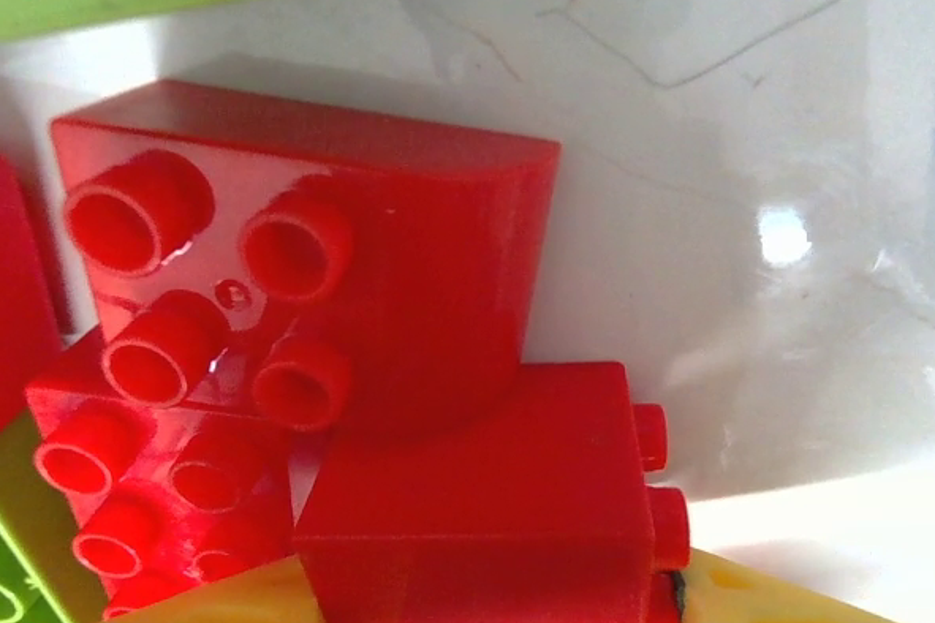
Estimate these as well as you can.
If the end effector should aim straight at the long red lego at x=177, y=490, what in-plane move is needed? Give it in inches.
I'd say 1.6 inches to the left and 1.0 inches up.
Camera-to-long red lego at x=177, y=490 range? Give it in inches.
Roughly 2.9 inches from the viewpoint.
